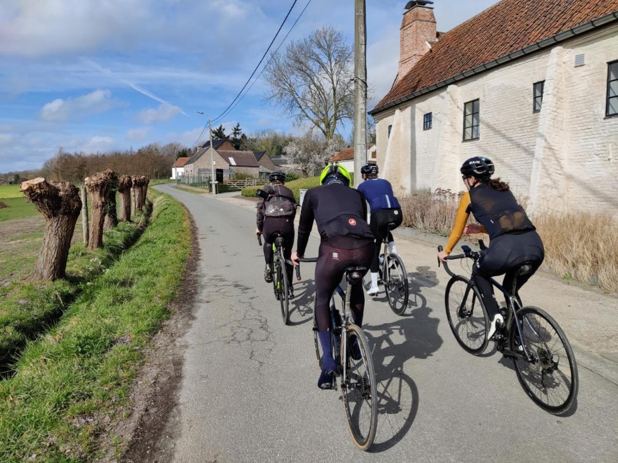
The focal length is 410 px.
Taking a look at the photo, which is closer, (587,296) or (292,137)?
(587,296)

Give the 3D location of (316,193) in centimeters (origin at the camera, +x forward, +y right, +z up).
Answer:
(313, 6, 29)

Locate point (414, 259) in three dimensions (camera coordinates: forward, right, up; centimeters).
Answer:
(875, 224, -59)

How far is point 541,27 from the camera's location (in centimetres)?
1330

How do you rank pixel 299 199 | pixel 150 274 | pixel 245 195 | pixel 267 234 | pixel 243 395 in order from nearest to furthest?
pixel 243 395 < pixel 267 234 < pixel 150 274 < pixel 299 199 < pixel 245 195

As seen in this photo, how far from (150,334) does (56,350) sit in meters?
0.93

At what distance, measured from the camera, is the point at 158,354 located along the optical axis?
14.2ft

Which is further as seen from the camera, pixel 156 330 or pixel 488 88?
pixel 488 88

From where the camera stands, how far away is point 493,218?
10.8ft

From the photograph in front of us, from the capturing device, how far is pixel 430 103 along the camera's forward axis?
717 inches

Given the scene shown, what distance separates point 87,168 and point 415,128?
111 ft

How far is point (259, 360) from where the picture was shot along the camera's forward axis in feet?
13.5

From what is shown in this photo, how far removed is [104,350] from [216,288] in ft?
9.03

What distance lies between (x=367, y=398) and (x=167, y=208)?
75.8ft

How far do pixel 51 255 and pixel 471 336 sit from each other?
757 cm

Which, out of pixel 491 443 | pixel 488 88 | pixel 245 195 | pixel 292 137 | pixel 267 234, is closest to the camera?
pixel 491 443

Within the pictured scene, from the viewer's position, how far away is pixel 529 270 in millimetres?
3213

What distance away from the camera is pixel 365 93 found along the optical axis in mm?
10625

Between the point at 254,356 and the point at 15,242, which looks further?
the point at 15,242

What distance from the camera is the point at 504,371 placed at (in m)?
3.74

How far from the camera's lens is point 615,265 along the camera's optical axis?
20.1 feet

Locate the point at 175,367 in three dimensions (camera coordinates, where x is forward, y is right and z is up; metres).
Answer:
(4.03, -1.31, -1.33)

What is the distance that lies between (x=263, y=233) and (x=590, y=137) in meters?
10.5
